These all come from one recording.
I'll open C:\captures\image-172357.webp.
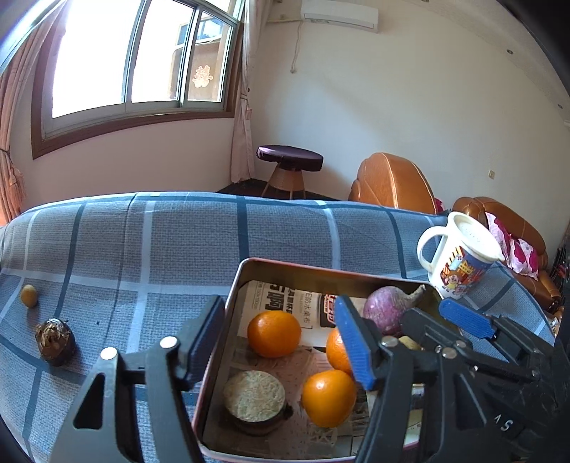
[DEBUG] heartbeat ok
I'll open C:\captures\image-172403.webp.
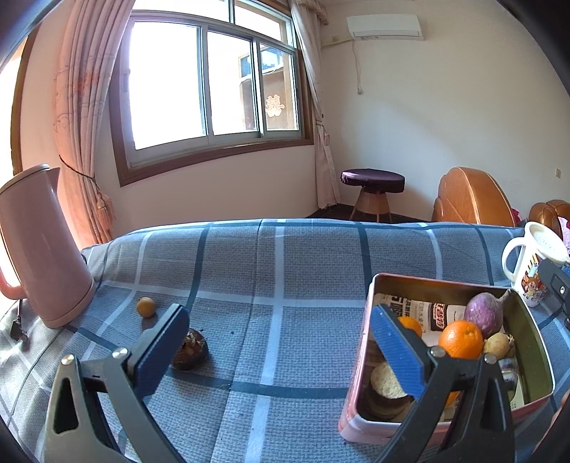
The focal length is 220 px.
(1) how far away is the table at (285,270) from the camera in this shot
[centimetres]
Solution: 25.5
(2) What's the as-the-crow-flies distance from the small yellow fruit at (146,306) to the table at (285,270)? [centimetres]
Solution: 17.5
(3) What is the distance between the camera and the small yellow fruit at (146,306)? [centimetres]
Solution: 21.8
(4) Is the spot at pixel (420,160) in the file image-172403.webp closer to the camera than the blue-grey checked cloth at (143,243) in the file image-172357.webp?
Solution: No
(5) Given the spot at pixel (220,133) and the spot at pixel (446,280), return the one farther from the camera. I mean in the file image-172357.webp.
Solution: spot at pixel (220,133)
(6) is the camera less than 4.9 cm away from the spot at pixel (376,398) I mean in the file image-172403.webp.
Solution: No
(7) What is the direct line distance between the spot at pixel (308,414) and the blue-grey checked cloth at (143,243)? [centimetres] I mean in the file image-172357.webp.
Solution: 21.4
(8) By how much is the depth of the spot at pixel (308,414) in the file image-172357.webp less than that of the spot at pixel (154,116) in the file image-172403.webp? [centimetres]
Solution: 79.7
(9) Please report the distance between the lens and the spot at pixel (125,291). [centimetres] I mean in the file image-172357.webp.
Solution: 17.2
